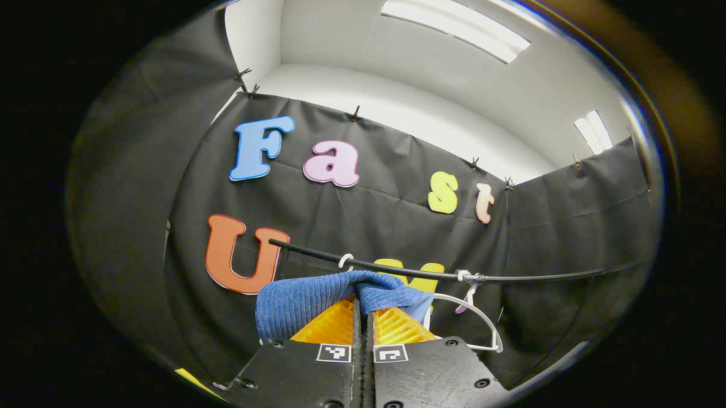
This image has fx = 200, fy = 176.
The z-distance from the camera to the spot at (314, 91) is 1.25 meters.
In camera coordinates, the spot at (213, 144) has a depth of 0.54 meters.
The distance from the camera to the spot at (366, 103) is 1.33 meters.
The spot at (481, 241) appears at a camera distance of 0.86 meters.
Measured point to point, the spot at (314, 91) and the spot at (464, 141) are 1.34 meters apart.
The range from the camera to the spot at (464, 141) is 1.44 meters.
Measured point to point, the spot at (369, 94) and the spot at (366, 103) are 0.17 meters apart.
